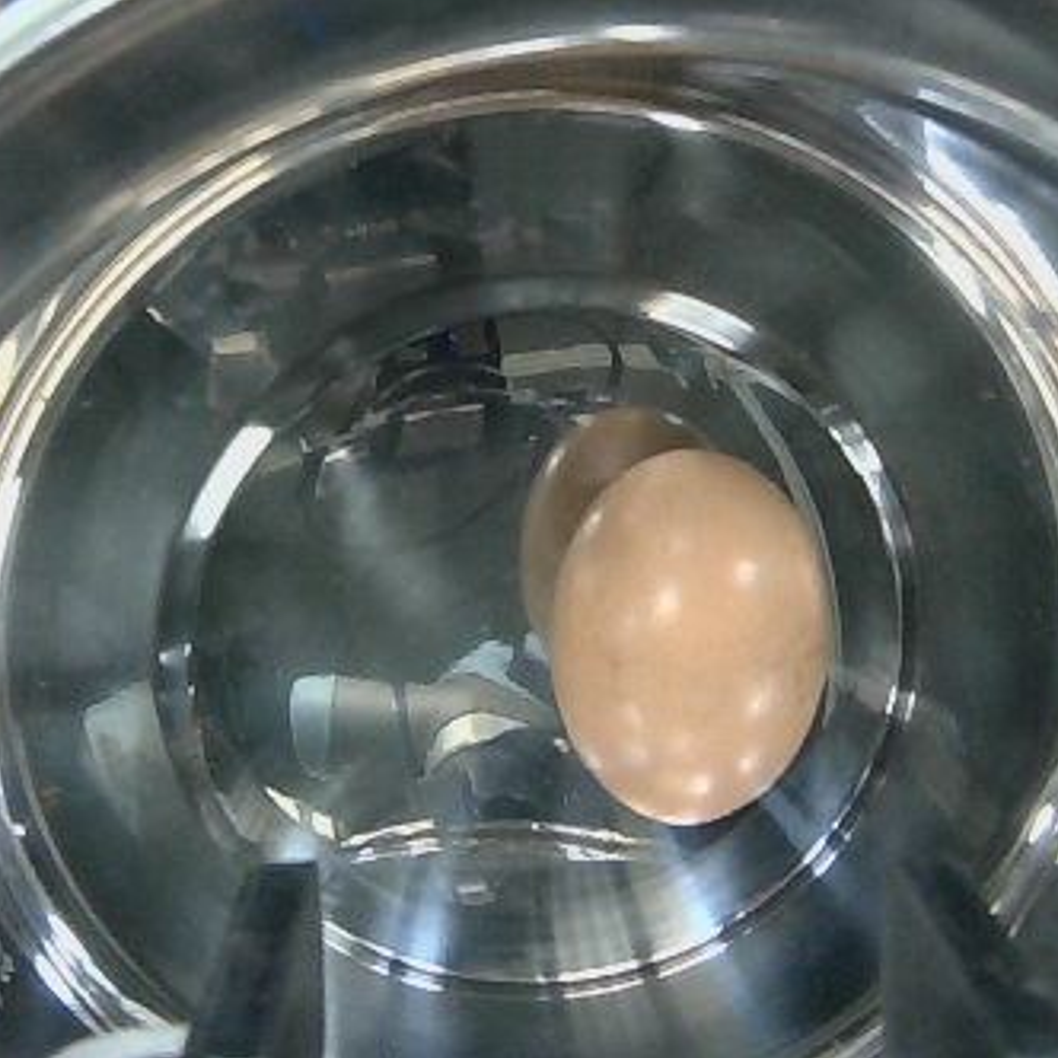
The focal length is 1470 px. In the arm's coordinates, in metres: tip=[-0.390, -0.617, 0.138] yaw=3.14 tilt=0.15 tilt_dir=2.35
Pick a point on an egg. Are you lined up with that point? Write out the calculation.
Egg: pixel (693, 638)
Spot straight below the gripper: (489, 593)
Gap right in the picture ~ 0.026 m
Gap up in the picture ~ 0.008 m, after correcting for the viewing angle (in raw pixels, the point is below the landing spot)
Picture right, in the arm's axes = (cos(yaw), sin(yaw)) = (cos(3.14), sin(3.14)) = (-1.000, 0.002)
Picture up, in the arm's axes = (-sin(yaw), cos(yaw)) = (-0.002, -1.000)
Move = gap right * picture right + gap up * picture up = 0.026 * (-1.000, 0.002) + 0.008 * (-0.002, -1.000) = (-0.026, -0.008) m
Goal = tip + move = (-0.390, -0.617) + (-0.026, -0.008) = (-0.416, -0.625) m
Distance to move = sqrt((-0.026)**2 + (-0.008)**2) = 0.027 m
Lined up (within 0.02 m)? 0.027 >= 0.02, so no
